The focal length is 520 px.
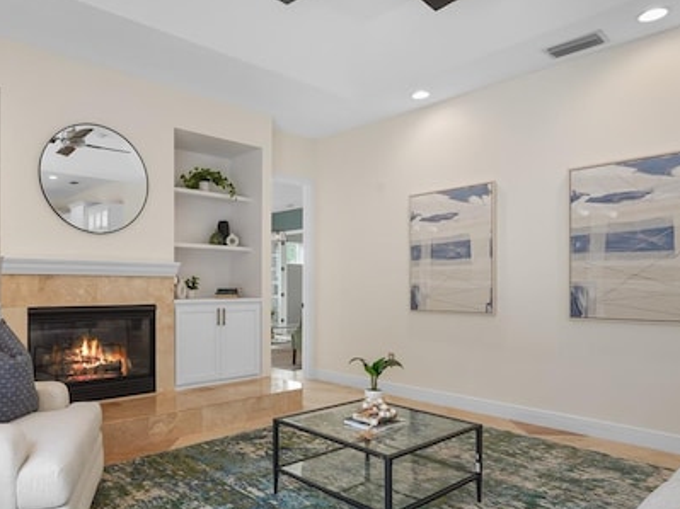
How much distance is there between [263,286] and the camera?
16.2 ft

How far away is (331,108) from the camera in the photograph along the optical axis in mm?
4969

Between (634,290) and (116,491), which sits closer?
(116,491)

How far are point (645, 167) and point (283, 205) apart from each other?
227 inches

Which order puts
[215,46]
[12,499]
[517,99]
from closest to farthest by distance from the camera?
[12,499] < [215,46] < [517,99]

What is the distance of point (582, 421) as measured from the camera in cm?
397

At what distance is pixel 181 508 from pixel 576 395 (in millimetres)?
3047

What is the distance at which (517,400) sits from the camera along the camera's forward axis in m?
4.32

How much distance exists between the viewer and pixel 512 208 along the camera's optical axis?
4474 millimetres

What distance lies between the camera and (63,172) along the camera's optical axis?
3674 millimetres

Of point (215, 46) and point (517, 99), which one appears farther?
point (517, 99)

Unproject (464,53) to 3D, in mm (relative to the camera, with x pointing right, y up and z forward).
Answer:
(885, 1457, 4042)

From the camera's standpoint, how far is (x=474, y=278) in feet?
15.2

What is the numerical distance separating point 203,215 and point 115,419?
7.85 feet

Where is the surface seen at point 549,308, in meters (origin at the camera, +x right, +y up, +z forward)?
(1.61, -0.44, 4.22)

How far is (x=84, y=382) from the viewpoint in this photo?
3.67 meters

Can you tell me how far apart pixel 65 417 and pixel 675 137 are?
4.09 m

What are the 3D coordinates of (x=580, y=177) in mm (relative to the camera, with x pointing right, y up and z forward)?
(1757, 551, 4115)

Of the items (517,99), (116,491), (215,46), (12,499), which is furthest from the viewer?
(517,99)

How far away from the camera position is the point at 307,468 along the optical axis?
2.60 meters

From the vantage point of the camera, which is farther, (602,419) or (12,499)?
(602,419)

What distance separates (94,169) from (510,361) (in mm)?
3670

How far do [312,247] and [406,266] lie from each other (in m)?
1.32
